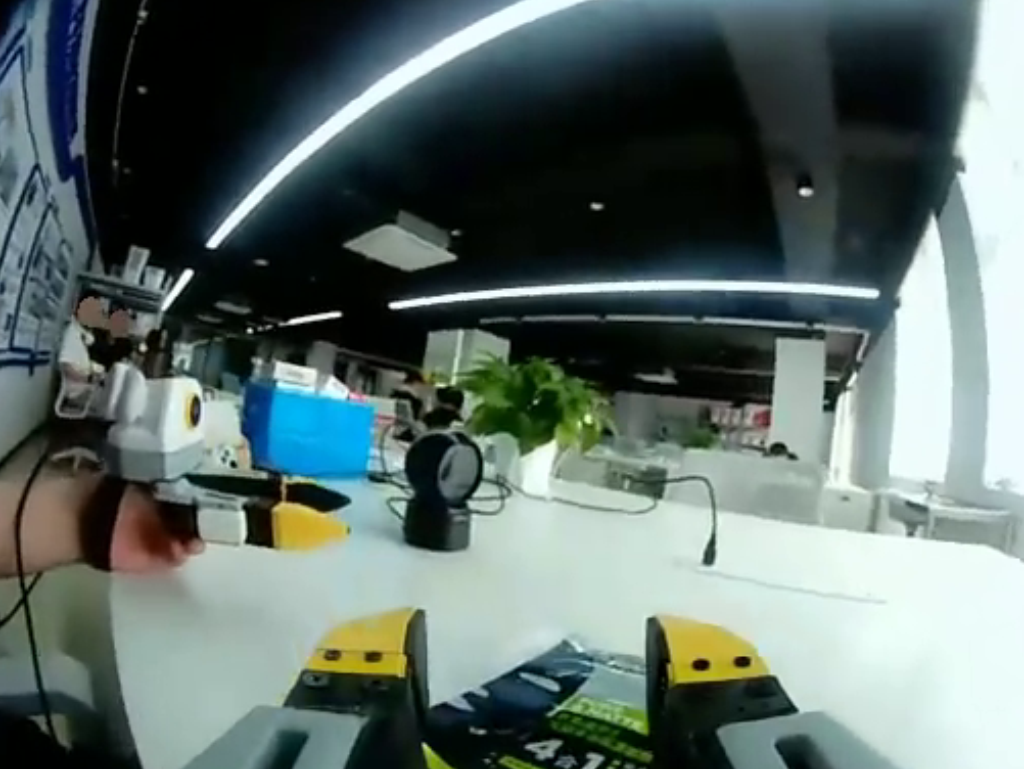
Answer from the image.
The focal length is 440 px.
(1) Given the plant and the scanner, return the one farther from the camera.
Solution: The plant
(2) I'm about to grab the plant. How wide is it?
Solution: 209 mm
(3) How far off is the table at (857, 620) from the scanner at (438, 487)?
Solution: 475 mm
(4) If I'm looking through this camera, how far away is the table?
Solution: 326 mm
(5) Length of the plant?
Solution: 320 mm
